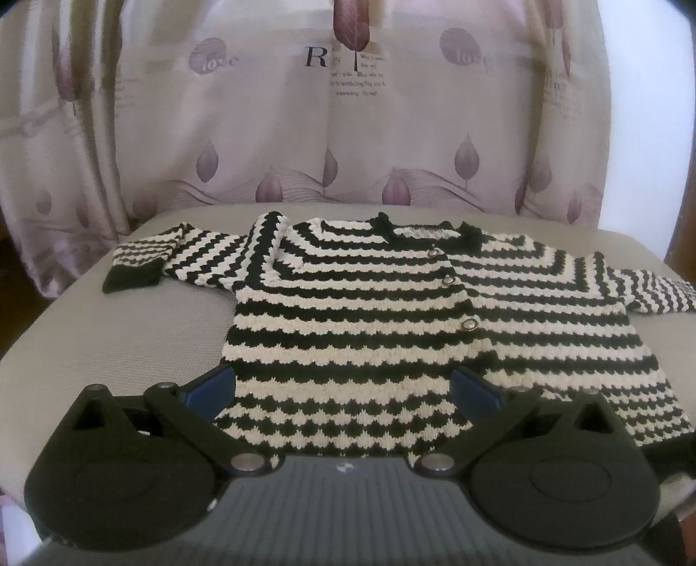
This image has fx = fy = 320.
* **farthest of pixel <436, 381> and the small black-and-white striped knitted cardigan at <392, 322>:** The small black-and-white striped knitted cardigan at <392, 322>.
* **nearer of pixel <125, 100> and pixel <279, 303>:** Pixel <279, 303>.
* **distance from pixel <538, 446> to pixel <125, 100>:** 74.8 centimetres.
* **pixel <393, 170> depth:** 63.6 centimetres.
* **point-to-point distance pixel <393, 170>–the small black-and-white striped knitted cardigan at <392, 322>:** 42.1 centimetres.
